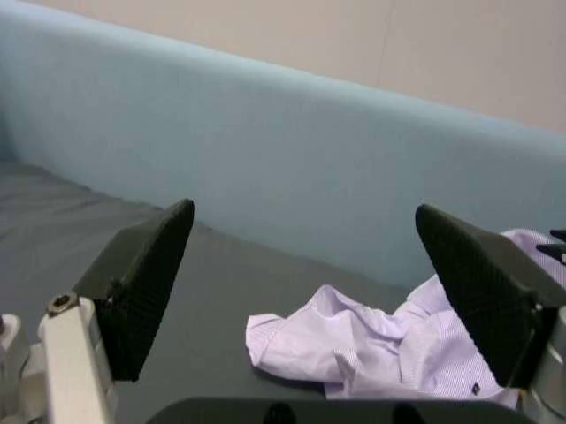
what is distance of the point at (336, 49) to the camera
699 millimeters
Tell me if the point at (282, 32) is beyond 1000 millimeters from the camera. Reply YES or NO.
NO
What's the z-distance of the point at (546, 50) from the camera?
623 millimeters
